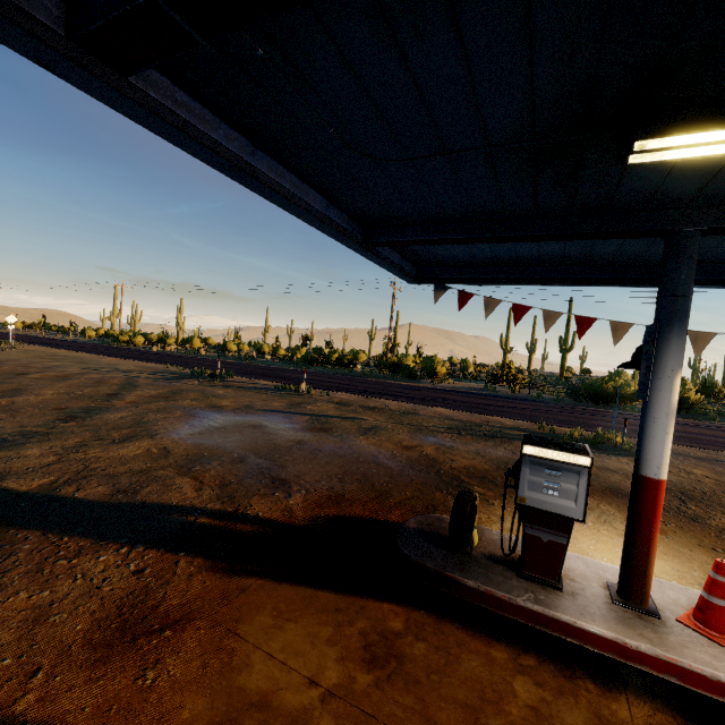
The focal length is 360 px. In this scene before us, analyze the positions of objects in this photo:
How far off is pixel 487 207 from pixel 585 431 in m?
12.2

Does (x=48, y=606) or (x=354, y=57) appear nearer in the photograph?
(x=354, y=57)

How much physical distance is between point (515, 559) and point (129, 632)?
13.5ft

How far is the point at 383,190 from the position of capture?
3.89m

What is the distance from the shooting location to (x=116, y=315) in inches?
2852

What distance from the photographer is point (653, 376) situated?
374cm

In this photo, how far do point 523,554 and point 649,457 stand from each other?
1.69 metres

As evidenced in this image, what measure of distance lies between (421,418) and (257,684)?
10811mm

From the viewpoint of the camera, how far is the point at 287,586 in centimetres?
387

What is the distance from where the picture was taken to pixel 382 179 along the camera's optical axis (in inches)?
143

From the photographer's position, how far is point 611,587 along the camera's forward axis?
4.05 metres

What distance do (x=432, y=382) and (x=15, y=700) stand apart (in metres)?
25.6

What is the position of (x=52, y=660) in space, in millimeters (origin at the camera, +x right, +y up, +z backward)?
(-2409, -2321, -2818)

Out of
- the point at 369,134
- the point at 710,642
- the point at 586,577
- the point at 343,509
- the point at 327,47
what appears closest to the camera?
the point at 327,47

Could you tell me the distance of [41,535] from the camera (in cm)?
432

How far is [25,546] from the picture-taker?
4.06 m

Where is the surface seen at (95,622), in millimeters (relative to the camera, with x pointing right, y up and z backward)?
(-2363, -2303, -3211)

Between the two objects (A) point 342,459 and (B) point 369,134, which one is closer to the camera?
(B) point 369,134

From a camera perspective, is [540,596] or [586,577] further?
[586,577]

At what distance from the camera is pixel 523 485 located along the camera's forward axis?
13.2ft

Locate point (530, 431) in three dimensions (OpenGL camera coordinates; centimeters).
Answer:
(582, -237, -1253)

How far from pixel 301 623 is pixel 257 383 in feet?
54.0

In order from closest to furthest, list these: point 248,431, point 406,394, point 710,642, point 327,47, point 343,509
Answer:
point 327,47, point 710,642, point 343,509, point 248,431, point 406,394
